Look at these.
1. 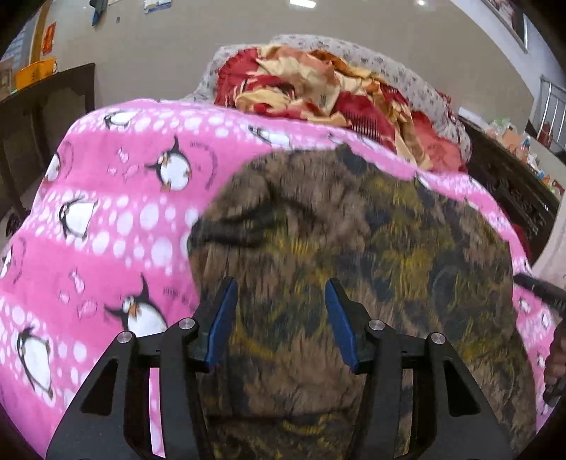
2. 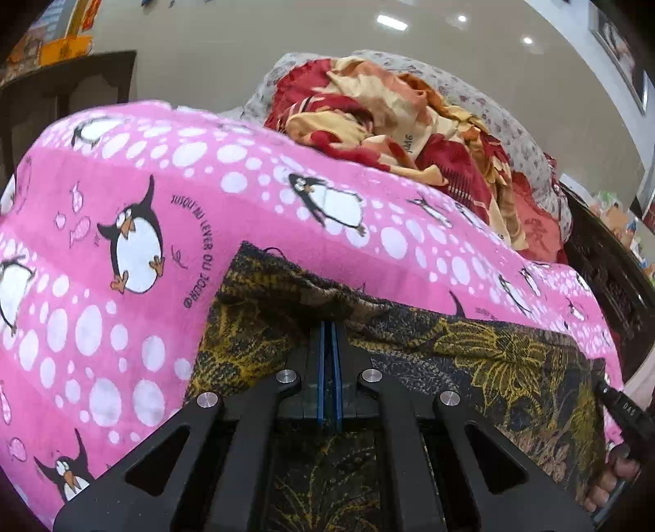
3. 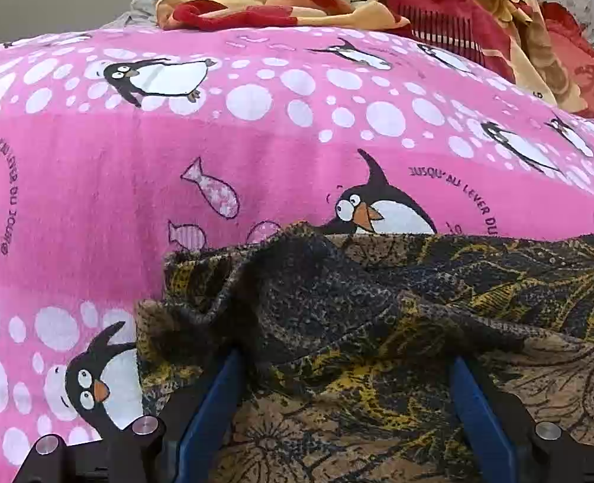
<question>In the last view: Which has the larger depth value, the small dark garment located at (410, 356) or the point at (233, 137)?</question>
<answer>the point at (233, 137)</answer>
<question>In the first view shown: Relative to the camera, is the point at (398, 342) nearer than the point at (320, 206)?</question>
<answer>yes</answer>
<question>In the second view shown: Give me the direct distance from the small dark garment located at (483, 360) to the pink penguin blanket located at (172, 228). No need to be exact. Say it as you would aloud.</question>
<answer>one hundred seventy millimetres</answer>
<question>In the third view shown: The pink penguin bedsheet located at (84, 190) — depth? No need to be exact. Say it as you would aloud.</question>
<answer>one hundred thirteen millimetres</answer>
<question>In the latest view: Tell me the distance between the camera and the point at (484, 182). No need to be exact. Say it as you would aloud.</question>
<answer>one hundred thirty-nine millimetres</answer>
